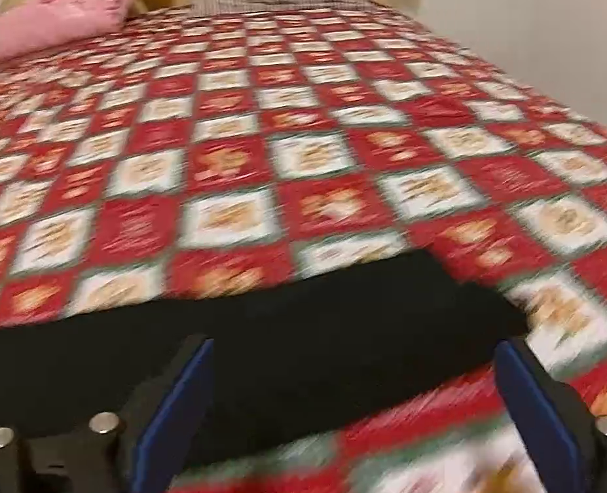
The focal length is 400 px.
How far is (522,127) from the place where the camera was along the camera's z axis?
500 mm

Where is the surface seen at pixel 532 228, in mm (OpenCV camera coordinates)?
(199, -15, 312)

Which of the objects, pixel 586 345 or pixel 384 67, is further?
pixel 384 67

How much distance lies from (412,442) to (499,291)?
0.431 feet

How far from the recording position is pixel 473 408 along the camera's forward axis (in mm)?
177

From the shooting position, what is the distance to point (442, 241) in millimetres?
317

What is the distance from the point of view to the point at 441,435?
169 mm

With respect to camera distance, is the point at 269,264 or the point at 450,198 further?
the point at 450,198

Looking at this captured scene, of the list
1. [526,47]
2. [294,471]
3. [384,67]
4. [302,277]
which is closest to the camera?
[294,471]

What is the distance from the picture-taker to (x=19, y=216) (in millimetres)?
398

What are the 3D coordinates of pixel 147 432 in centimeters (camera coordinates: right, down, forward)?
(-3.5, 4.0, 7.7)

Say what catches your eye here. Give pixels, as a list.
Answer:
- pants (220,342)

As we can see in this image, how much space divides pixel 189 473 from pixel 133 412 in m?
0.110

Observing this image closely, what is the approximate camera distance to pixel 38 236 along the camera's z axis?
1.207 feet

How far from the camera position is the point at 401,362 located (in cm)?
20.9

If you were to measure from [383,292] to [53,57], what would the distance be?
128.9 centimetres

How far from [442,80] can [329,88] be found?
216mm

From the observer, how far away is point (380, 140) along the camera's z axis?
48.3 cm
